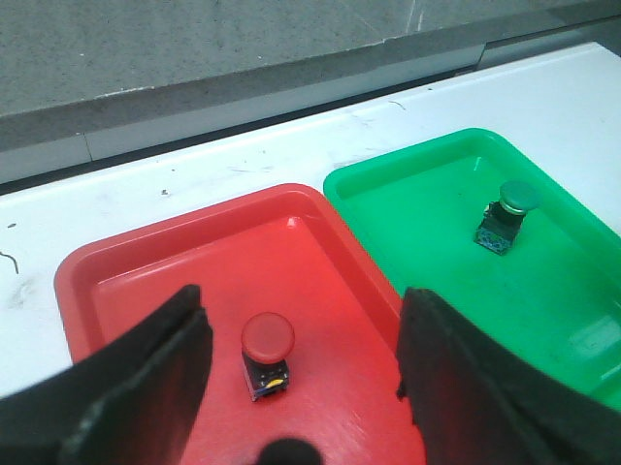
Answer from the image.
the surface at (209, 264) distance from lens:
18.2 inches
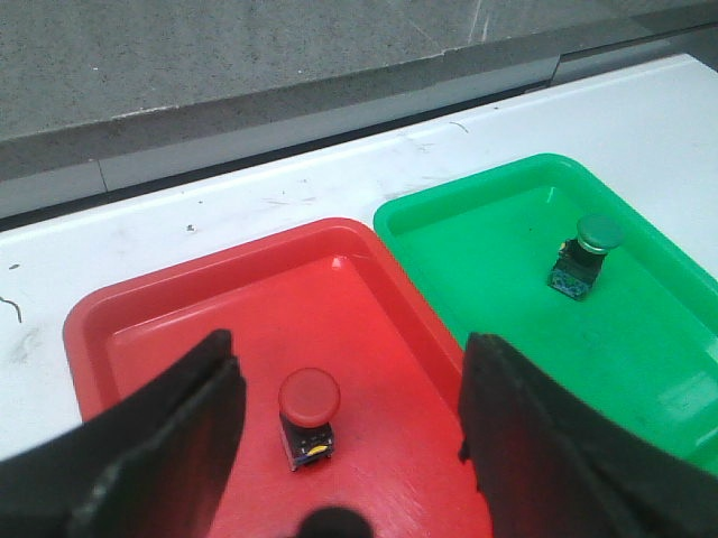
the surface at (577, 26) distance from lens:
27.1 inches
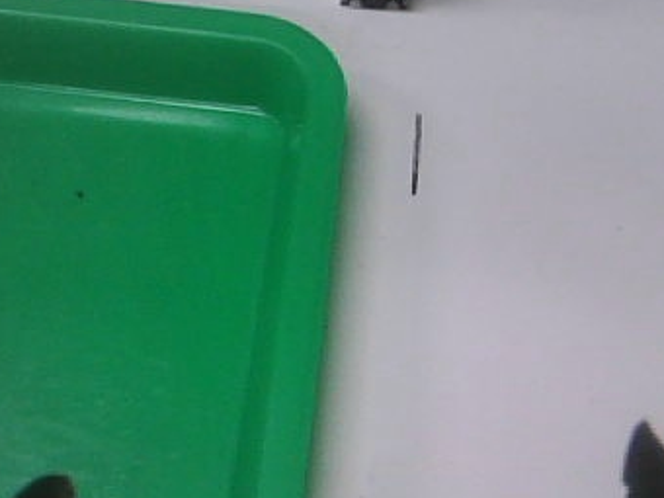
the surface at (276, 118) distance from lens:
14.7 inches
